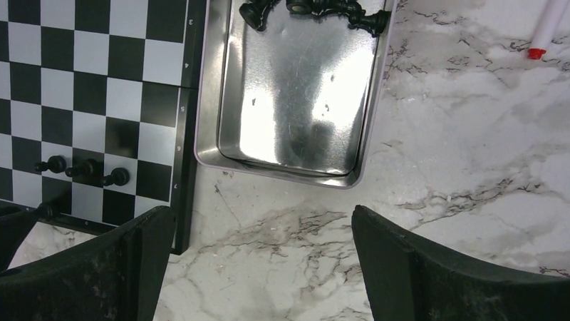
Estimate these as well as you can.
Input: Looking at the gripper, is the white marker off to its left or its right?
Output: right
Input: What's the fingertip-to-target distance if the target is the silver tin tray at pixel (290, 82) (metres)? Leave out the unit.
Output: 0.128
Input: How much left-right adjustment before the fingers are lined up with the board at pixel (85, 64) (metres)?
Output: left 0.148
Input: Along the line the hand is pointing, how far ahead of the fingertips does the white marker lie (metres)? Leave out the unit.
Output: 0.115
